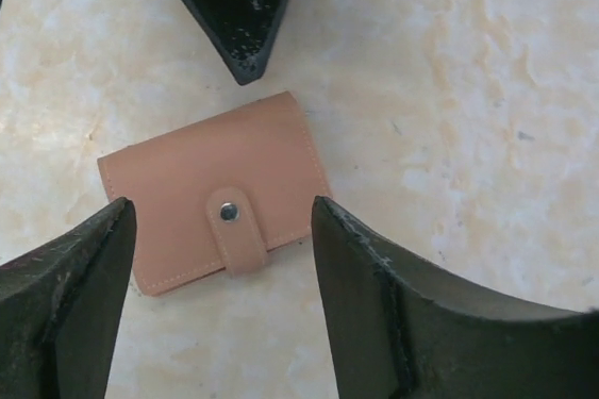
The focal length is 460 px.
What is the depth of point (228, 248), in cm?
22.5
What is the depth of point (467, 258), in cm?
26.0
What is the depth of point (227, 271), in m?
0.24
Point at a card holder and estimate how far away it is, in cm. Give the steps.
Location: (220, 181)
Endpoints: (193, 123), (246, 273)
Size in pixels = √((246 − 193)² + (273 − 123)²) = 159 px
True size ≈ 7.9 cm
Depth = focal length × true size / size in pixels = 460 × 7.9 / 159 = 22.9 cm
